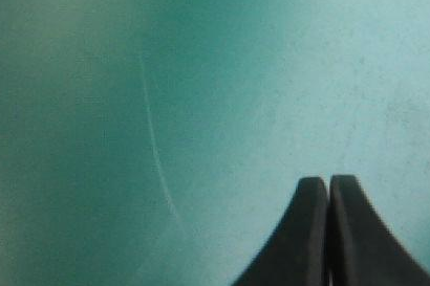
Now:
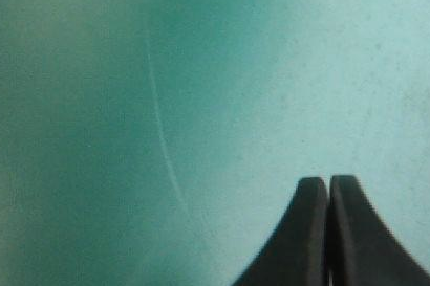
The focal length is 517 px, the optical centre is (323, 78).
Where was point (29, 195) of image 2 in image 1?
[31, 210]
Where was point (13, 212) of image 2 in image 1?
[15, 227]
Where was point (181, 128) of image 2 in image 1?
[174, 144]
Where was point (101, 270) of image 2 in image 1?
[99, 280]
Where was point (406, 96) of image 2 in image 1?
[389, 108]
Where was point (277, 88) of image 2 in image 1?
[265, 103]
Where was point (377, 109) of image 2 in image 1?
[361, 121]
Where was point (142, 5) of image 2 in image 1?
[135, 28]
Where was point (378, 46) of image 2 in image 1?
[361, 61]
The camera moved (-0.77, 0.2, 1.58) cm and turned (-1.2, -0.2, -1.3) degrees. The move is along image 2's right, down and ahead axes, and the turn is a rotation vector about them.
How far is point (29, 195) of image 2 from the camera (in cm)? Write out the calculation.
Match in image 1: (31, 210)
Lens distortion: too large to triangulate
Depth by eye ≈ 22.8 cm
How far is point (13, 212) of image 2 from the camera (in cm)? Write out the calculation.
Match in image 1: (15, 227)
Lens distortion: too large to triangulate
Depth by eye ≈ 22.4 cm
